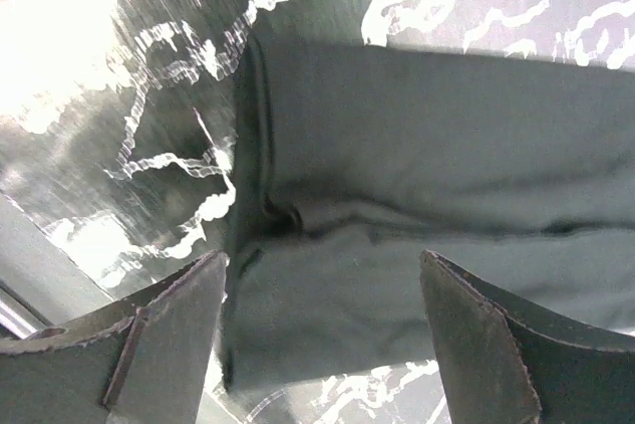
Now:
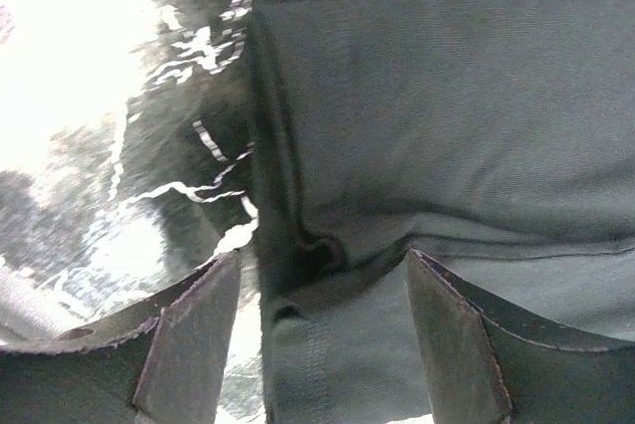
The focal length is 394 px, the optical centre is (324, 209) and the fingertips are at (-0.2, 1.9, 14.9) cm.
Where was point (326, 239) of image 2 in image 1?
[288, 213]
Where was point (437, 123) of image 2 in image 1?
[371, 135]
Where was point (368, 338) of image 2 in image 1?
[312, 299]
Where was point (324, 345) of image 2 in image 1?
[279, 302]
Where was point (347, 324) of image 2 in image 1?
[300, 285]
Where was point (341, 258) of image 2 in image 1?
[299, 229]
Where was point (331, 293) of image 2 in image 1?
[288, 258]
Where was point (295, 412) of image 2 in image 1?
[251, 357]
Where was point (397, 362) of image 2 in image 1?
[334, 323]
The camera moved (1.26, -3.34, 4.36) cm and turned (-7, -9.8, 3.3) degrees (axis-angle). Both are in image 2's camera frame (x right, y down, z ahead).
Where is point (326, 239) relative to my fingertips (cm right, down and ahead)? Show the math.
In image 1: (288, 213)
Lens distortion: small
With the camera's turn undone = (288, 213) rotated by (7, 9.8, -3.3) degrees = (354, 165)
Shift in y = 165 − 239 = -74 px
Pixels from centre = 165 − 209 = -44 px
Depth = (focal length × move down − pixels from centre × move ahead) / shift = (394 × (-3.34) − (-44) × 4.36) / (-74) = (-1315.96 − (-191.84)) / (-74) = -1124.12 / (-74) = 15.2 cm
Right of the camera = (x − centre x) × depth / focal length = (326 − 324) × 15.2 / 394 = 0.1 cm
Down from the camera = (y − centre y) × depth / focal length = (239 − 209) × 15.2 / 394 = 1.2 cm
Offset = (right, down, depth) − fingertips = (0.1, 1.2, 15.2) − (-0.2, 1.9, 14.9) = (0.3, -0.7, 0.3) cm
Between the fingers? maybe
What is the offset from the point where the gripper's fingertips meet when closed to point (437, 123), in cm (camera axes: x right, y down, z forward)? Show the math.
In image 1: (371, 135)
Lens distortion: small
With the camera's turn undone = (371, 135) rotated by (7, 9.8, -3.3) degrees = (438, 75)
Shift in y = 75 − 123 = -48 px
Pixels from centre = 75 − 209 = -134 px
Depth = (focal length × move down − pixels from centre × move ahead) / shift = (394 × (-3.34) − (-134) × 4.36) / (-48) = (-1315.96 − (-584.24)) / (-48) = -731.72 / (-48) = 15.2 cm
Right of the camera = (x − centre x) × depth / focal length = (437 − 324) × 15.2 / 394 = 4.4 cm
Down from the camera = (y − centre y) × depth / focal length = (123 − 209) × 15.2 / 394 = -3.3 cm
Offset = (right, down, depth) − fingertips = (4.4, -3.3, 15.2) − (-0.2, 1.9, 14.9) = (4.6, -5.2, 0.3) cm
Between the fingers? no
